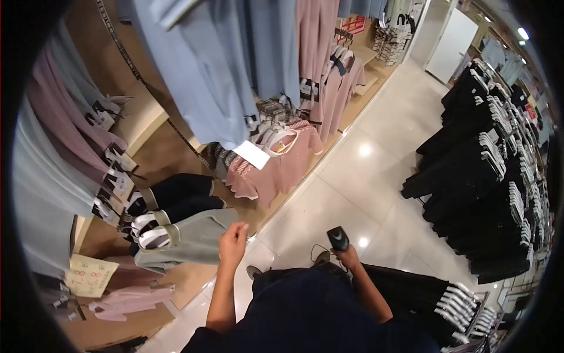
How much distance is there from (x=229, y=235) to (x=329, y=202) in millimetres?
1322

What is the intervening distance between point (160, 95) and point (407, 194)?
85.65 inches

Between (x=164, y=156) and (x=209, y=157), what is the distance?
27.6cm

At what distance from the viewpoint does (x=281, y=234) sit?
4.891ft

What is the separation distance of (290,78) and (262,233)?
52.35 inches

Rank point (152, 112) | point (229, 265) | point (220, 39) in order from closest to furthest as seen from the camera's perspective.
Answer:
point (220, 39) < point (152, 112) < point (229, 265)

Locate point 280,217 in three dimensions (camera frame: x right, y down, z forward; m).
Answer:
(-0.058, 0.396, 1.537)

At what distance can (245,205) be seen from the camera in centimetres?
150.0

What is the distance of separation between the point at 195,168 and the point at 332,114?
3.091ft

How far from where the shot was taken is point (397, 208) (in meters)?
1.58

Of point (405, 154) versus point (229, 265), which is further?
point (405, 154)

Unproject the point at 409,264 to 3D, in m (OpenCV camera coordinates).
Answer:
(1.233, 0.926, 1.318)

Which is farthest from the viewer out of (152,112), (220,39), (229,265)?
(229,265)

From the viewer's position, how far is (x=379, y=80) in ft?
7.33

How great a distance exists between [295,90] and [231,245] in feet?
1.46

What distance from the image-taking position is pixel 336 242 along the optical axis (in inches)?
24.25

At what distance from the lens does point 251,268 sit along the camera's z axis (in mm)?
1368

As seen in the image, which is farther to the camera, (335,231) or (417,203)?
(417,203)

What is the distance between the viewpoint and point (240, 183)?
83.7 centimetres

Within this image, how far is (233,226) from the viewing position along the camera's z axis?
451 mm

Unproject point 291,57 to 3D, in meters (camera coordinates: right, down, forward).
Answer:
(0.010, -0.265, 0.354)

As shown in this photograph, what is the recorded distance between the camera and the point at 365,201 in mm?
1633

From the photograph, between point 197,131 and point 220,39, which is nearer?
point 220,39
